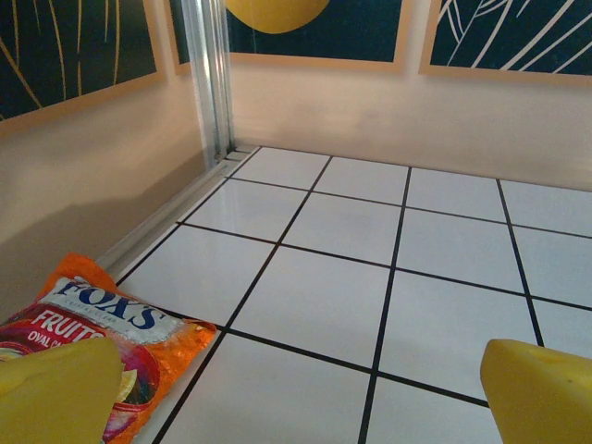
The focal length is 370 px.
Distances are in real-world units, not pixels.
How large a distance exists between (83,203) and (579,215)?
1.598 feet

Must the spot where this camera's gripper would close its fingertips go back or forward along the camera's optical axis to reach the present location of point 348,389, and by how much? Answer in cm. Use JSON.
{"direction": "forward", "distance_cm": 11.4}

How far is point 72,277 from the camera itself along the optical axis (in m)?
0.25

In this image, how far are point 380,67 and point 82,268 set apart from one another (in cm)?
38.0

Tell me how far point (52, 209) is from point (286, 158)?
0.26 meters

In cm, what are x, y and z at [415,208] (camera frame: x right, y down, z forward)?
(12.3, -1.6, 37.1)

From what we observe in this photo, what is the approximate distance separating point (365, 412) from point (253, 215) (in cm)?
21.1

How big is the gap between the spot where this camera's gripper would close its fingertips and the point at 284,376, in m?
0.13

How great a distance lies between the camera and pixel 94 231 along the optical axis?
364 millimetres

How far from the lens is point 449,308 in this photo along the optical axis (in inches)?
10.20

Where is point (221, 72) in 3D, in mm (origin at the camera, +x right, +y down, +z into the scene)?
(-98, -203, 489)

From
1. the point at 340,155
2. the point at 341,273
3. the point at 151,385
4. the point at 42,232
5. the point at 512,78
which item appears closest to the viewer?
the point at 151,385

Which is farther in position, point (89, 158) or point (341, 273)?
point (89, 158)

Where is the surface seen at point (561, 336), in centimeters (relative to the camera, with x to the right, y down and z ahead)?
(17.6, 7.4, 23.9)

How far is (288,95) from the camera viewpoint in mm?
489

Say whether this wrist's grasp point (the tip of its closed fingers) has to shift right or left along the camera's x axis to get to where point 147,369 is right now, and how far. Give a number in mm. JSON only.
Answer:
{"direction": "left", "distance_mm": 77}

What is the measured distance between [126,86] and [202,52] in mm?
129

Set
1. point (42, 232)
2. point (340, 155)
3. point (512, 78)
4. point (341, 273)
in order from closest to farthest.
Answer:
point (341, 273)
point (42, 232)
point (512, 78)
point (340, 155)

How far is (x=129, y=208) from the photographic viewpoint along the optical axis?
16.14 inches

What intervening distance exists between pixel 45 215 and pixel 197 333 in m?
0.20

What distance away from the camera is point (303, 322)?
0.818 ft

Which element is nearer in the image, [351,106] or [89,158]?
[89,158]

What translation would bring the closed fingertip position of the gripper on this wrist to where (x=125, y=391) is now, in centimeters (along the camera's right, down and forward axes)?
(-8.4, 4.8, 8.3)

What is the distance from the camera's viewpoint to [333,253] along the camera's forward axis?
1.020ft

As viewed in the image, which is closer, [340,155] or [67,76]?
[67,76]

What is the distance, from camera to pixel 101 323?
0.20 m

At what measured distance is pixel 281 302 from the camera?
264 mm
